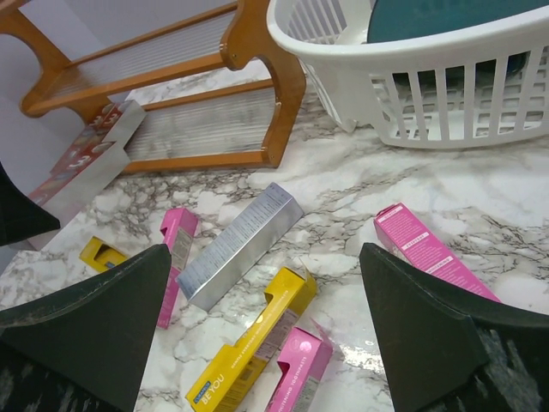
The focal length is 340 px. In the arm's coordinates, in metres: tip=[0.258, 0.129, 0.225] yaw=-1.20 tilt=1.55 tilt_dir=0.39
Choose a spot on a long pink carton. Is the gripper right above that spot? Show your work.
Long pink carton: at (305, 354)
Spot straight below the gripper: (368, 362)
Gap right in the image ≈ -0.046 m
Gap up in the image ≈ 0.004 m
Image right, in the arm's axes = (cos(yaw), sin(yaw)) = (cos(-1.20), sin(-1.20)) = (0.362, -0.932)
Image up, in the arm's axes = (-sin(yaw), cos(yaw)) = (0.932, 0.362)
Move = gap right × image right + gap up × image up = -0.046 × (0.362, -0.932) + 0.004 × (0.932, 0.362) = (-0.013, 0.044) m
New position = tip + move = (0.258, 0.129) + (-0.013, 0.044) = (0.245, 0.173) m
Distance to move = √((-0.013)² + 0.044²) = 0.046 m
Lined up (within 0.02 m)? 0.046 ≥ 0.02, so no
